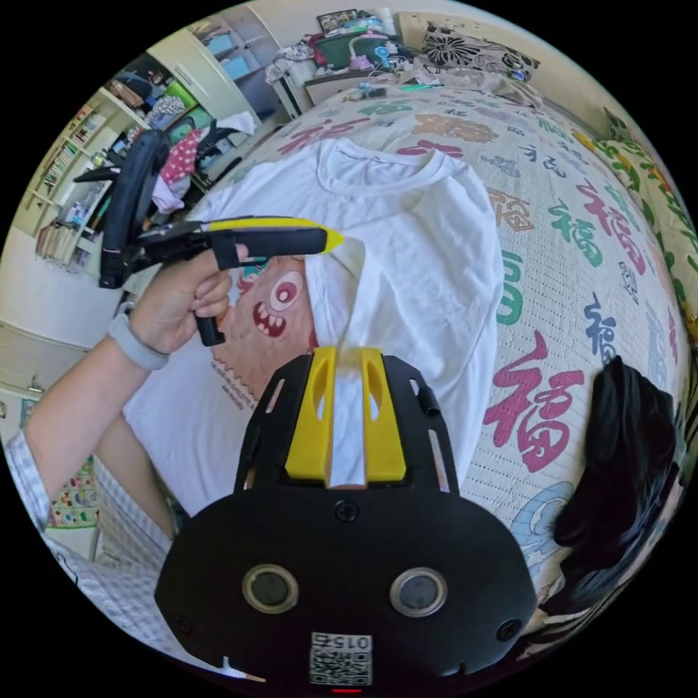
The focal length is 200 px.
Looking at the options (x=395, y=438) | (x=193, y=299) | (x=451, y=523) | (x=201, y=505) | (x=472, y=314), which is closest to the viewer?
(x=451, y=523)

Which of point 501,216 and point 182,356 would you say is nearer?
point 501,216

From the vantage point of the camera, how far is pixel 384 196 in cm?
23.6

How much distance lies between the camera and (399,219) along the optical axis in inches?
8.80

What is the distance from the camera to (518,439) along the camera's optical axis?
0.495 feet

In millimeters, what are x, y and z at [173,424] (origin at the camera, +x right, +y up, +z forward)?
(-317, -124, 271)

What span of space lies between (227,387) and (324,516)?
0.259m

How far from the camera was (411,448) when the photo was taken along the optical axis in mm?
65

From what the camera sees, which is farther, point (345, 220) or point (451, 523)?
point (345, 220)

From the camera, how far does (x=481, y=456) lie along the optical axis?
159 millimetres

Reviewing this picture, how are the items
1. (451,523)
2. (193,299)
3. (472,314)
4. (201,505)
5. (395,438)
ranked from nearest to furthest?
(451,523)
(395,438)
(193,299)
(472,314)
(201,505)

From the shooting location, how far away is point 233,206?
1.074 feet

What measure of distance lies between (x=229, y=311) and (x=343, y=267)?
17.8cm

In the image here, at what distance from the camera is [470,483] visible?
15.7cm

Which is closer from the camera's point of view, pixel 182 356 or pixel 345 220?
pixel 345 220

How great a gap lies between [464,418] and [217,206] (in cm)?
63.2

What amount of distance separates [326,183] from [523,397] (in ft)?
1.318

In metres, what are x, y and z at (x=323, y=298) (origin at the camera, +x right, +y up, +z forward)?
(-0.031, 0.065, 0.227)

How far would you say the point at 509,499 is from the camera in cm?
14.1

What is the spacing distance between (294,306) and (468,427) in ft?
0.755

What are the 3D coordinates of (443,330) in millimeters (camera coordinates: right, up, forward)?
(93, 24, 190)

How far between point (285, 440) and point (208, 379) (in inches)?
10.59

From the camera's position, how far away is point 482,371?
0.569 ft
